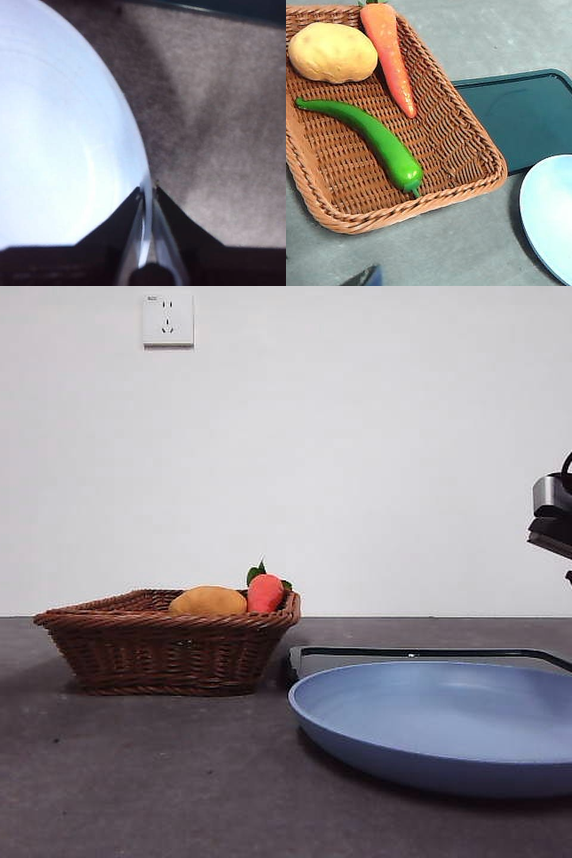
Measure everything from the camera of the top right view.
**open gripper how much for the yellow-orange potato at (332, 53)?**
6.2 centimeters

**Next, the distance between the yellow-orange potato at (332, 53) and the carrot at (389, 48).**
6.6 centimeters

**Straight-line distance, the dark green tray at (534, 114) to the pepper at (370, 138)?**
25.3 centimeters

